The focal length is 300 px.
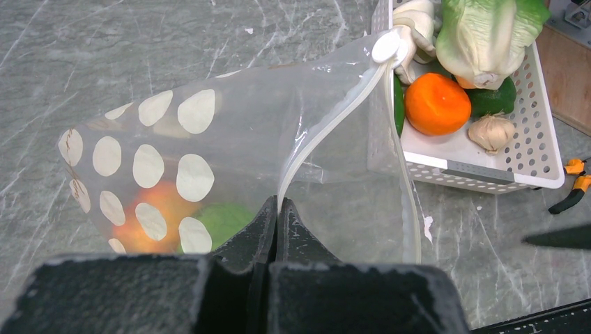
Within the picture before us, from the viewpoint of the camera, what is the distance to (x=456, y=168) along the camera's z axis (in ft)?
1.02

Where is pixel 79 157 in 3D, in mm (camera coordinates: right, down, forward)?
(-161, -8, 222)

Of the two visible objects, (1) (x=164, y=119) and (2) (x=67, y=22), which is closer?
(1) (x=164, y=119)

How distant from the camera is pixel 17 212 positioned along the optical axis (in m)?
0.30

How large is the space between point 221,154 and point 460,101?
0.33 meters

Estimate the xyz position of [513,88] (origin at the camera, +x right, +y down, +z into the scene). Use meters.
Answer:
(0.295, -0.109, 0.402)

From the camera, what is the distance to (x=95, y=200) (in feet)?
0.74

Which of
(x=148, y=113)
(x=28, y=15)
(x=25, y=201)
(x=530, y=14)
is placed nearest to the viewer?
(x=148, y=113)

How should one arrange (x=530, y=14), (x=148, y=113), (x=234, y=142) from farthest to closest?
(x=530, y=14) → (x=148, y=113) → (x=234, y=142)

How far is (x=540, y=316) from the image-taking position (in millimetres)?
357

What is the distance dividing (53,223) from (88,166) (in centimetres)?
13.9

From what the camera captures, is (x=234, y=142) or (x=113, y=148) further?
(x=113, y=148)

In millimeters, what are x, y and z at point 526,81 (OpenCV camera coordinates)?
(308, -116, 395)

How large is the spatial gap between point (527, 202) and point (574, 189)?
0.08 m

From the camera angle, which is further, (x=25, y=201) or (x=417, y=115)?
(x=417, y=115)

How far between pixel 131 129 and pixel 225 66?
0.754ft

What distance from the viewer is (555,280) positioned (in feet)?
1.24

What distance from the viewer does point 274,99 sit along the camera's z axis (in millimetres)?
156

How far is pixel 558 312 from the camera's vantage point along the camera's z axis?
363 mm

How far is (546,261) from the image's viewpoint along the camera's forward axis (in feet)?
1.26

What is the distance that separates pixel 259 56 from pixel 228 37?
0.168ft

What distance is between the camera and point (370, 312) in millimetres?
31

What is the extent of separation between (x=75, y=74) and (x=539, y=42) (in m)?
0.71
